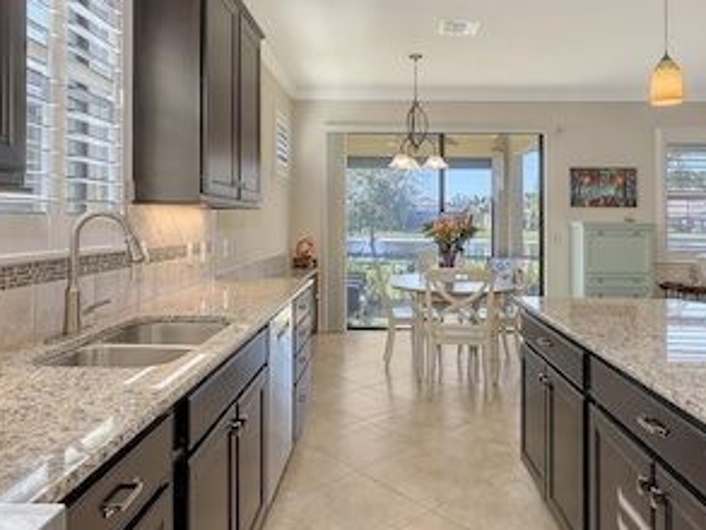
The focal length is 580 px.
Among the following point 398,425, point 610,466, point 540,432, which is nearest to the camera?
point 610,466

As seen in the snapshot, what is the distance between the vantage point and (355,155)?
6370 mm

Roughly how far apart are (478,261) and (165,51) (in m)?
4.77

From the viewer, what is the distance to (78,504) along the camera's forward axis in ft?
3.03

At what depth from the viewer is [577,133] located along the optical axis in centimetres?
613

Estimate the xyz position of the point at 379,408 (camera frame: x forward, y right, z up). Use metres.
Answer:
(3.90, 0.18, -0.93)

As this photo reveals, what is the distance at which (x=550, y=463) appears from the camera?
2.33 m

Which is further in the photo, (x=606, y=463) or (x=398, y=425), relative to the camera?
(x=398, y=425)

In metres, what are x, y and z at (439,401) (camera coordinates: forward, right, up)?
(4.06, 0.60, -0.92)

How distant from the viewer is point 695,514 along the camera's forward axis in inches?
49.5

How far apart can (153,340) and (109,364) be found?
1.03ft

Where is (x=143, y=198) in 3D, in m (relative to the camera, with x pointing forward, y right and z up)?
(2.35, -0.86, 0.28)

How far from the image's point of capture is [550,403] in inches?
89.7

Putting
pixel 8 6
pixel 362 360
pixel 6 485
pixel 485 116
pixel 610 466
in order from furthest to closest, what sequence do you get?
pixel 485 116 → pixel 362 360 → pixel 610 466 → pixel 8 6 → pixel 6 485

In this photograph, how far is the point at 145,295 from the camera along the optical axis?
99.6 inches

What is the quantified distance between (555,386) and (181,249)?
1876mm

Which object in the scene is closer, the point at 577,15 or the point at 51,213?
the point at 51,213

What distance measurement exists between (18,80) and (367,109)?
16.9ft

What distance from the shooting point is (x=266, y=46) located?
14.9ft

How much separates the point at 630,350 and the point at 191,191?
5.66 feet

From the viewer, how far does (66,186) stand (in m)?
1.89

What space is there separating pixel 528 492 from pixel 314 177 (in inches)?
163

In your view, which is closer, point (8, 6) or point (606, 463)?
point (8, 6)
